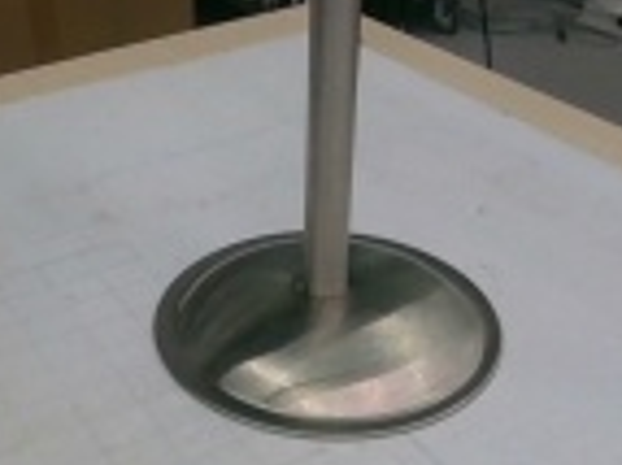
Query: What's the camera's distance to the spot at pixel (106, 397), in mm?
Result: 372mm
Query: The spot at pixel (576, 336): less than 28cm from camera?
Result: no
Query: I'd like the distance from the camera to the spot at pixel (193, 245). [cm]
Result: 47.4cm
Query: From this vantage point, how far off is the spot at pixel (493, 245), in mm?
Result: 483mm
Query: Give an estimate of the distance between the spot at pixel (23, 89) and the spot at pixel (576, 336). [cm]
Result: 41.3cm
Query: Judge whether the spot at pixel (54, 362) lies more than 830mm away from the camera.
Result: no
